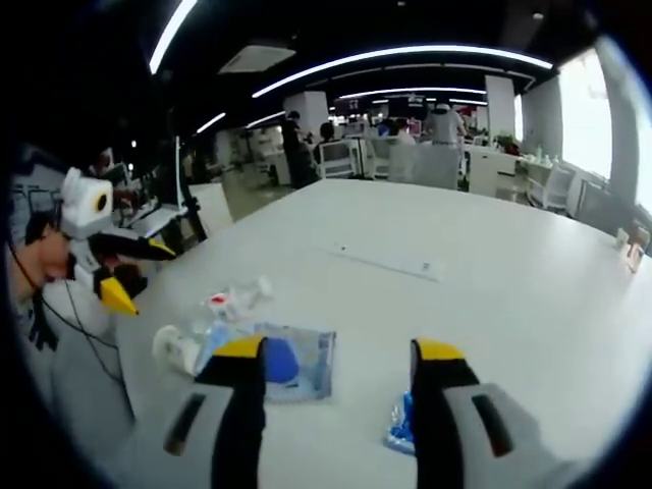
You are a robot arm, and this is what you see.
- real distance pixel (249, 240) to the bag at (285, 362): 455 mm
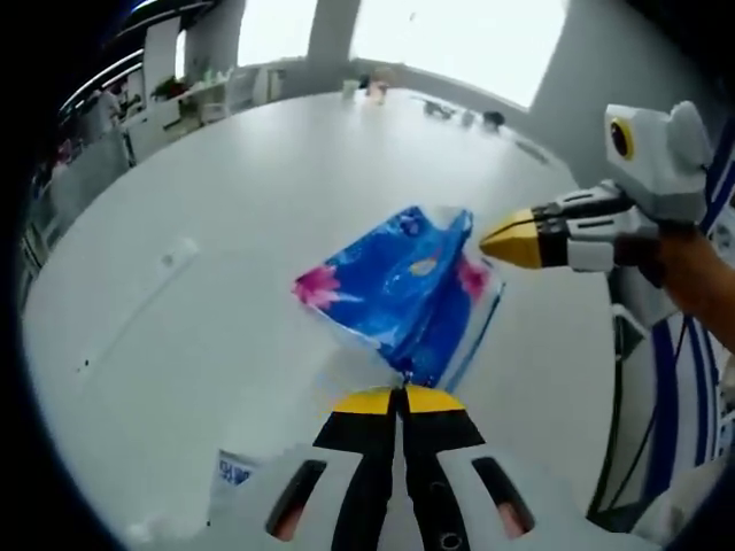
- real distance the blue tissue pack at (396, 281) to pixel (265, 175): 343 mm
